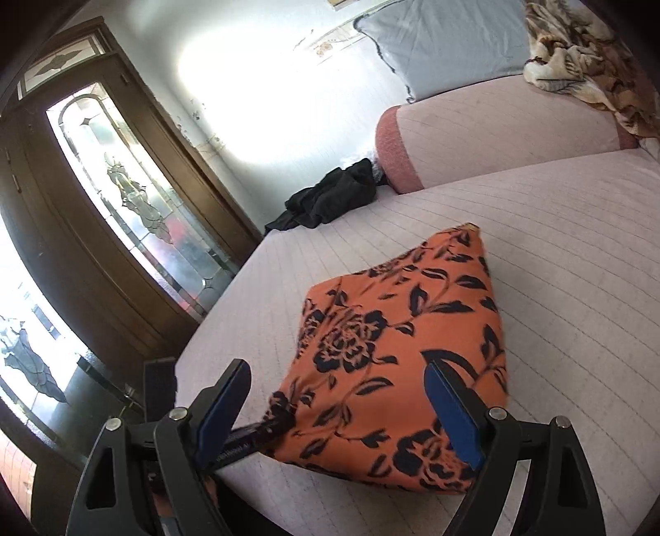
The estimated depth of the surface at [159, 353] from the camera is 0.86 metres.
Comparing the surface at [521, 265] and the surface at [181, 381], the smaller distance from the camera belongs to the surface at [521, 265].
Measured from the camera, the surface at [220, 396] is 0.08 metres away.
